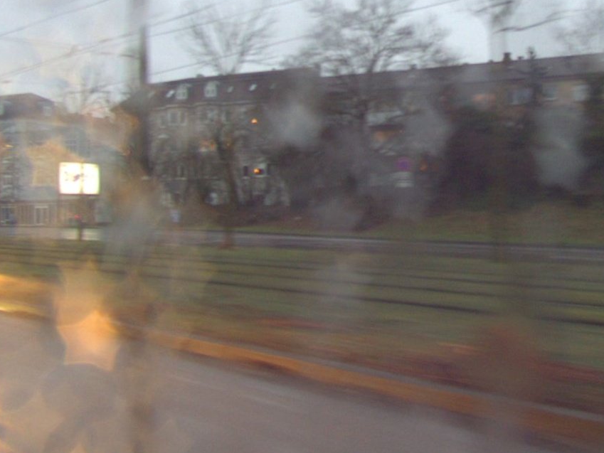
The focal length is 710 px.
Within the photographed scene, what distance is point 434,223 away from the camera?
32214mm

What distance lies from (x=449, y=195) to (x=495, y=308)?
25.3 meters

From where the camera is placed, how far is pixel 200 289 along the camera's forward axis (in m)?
12.6

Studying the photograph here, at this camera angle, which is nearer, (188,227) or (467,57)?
(467,57)

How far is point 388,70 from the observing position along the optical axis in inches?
1388

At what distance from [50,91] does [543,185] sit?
72.0 ft

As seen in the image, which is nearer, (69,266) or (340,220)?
(69,266)

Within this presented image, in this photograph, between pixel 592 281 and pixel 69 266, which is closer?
pixel 592 281

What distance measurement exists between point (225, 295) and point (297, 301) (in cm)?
133

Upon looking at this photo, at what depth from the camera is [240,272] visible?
1554cm

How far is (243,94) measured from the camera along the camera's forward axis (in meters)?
76.6

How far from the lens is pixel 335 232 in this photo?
1449 inches

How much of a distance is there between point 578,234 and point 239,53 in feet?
46.2

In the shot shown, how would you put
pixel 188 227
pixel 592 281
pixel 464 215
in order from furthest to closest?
pixel 188 227 > pixel 464 215 > pixel 592 281

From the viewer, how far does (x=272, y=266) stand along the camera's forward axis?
17.4 m

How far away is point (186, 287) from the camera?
1285 cm

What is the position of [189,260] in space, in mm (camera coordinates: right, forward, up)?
(-3021, 19949, -897)

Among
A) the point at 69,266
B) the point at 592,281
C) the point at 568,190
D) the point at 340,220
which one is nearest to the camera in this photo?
the point at 592,281

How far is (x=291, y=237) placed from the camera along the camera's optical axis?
36.2m

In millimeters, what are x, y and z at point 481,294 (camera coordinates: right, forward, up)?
(2779, 10774, -1033)

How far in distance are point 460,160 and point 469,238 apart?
523 cm

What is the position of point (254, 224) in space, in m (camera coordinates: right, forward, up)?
(-3.01, 47.08, 0.16)

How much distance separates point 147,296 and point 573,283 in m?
7.19
